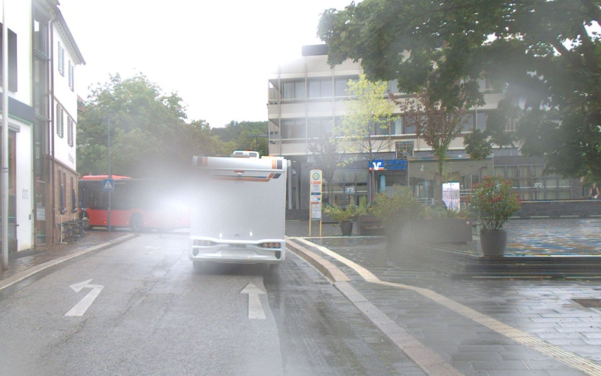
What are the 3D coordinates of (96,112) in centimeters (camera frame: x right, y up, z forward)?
(-1725, 611, 5920)

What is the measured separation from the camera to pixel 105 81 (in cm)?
6222

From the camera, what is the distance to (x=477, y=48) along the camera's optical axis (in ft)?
42.2

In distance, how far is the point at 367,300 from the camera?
1187 centimetres

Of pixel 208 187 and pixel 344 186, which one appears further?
pixel 344 186

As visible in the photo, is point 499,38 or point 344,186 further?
point 344,186

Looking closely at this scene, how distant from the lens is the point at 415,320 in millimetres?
9788

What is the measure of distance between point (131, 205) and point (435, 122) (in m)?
19.9

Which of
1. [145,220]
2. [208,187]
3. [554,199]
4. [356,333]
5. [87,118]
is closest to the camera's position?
[356,333]

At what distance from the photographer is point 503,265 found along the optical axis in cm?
1545

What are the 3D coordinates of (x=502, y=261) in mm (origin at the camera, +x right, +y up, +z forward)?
(4449, -1550, 15825)

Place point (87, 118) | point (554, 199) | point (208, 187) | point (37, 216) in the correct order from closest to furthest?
1. point (208, 187)
2. point (37, 216)
3. point (554, 199)
4. point (87, 118)

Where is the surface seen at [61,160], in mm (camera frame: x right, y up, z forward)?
(-10306, 1141, 30024)

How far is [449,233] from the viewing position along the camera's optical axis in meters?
22.6

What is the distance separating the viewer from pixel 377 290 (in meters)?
12.9

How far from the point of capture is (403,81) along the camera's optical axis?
44.9 ft

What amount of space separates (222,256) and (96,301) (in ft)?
16.6

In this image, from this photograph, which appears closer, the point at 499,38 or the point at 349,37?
the point at 349,37

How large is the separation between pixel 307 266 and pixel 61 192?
49.5ft

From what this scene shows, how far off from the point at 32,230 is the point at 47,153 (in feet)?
14.9

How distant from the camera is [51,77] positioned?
27.3m

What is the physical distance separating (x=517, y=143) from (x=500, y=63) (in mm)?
1479

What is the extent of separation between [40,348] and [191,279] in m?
7.36
